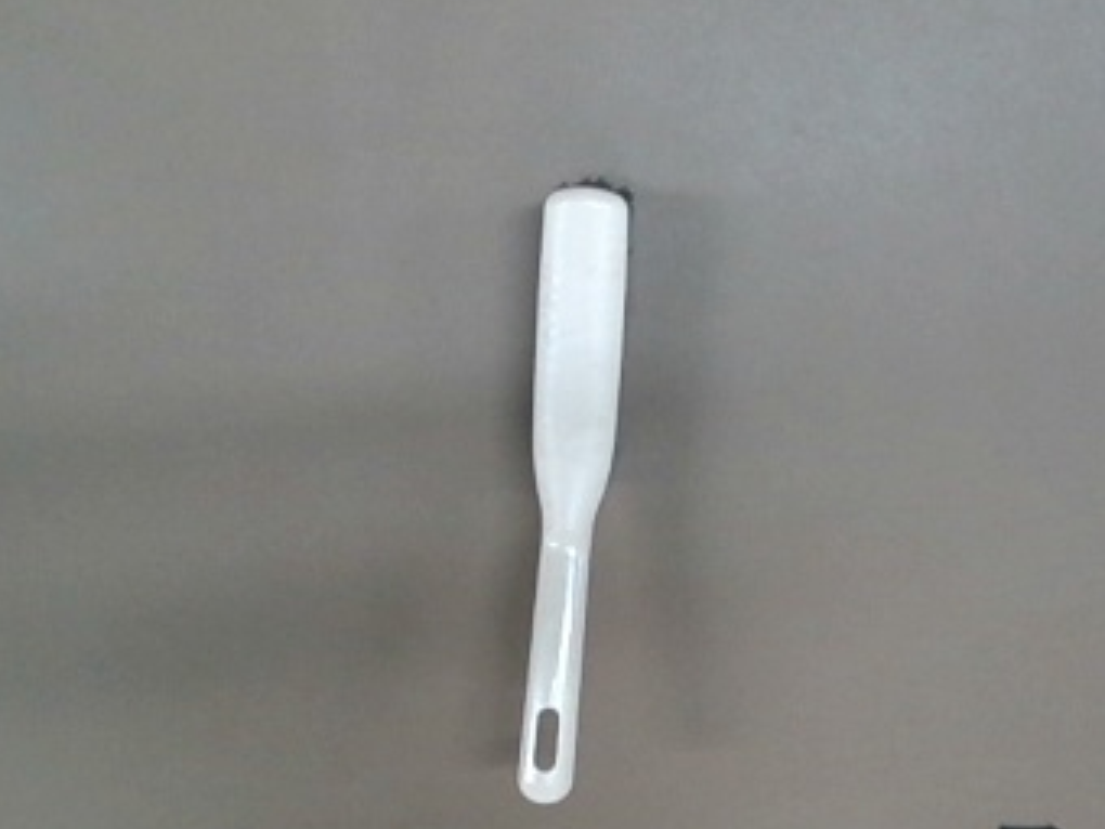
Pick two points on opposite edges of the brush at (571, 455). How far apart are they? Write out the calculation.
Real size ≈ 28.3 cm
Opposite edges: (551, 805), (588, 185)
Size in pixels = sqrt((588 - 551)^2 + (805 - 185)^2) = 621 px
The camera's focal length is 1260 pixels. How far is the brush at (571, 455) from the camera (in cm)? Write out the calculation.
Distance from the camera = focal length * real size / size in pixels = 1260 * 28.3 / 621 = 57.4 cm
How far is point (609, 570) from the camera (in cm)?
63.0
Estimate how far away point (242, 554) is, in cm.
62.6
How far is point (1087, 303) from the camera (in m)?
0.614
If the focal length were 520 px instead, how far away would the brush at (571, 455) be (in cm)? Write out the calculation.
Distance from the camera = focal length * real size / size in pixels = 520 * 28.3 / 621 = 23.7 cm
